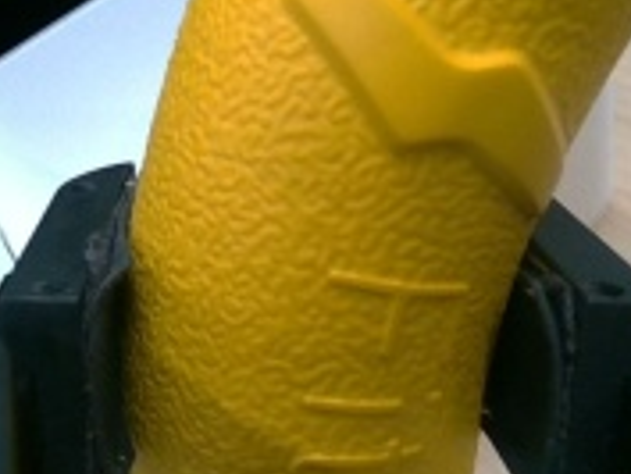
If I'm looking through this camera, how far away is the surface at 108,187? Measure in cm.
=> 9.4
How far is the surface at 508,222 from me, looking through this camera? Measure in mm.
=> 74
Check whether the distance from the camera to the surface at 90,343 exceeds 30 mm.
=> yes
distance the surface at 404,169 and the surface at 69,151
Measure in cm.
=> 33.2
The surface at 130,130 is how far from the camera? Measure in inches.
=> 15.1
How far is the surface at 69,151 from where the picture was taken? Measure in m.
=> 0.371
